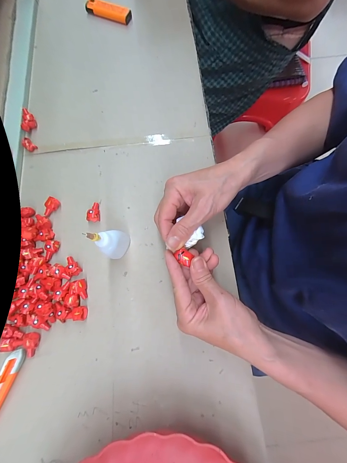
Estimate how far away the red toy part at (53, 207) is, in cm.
30.6
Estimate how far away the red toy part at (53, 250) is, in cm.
29.1
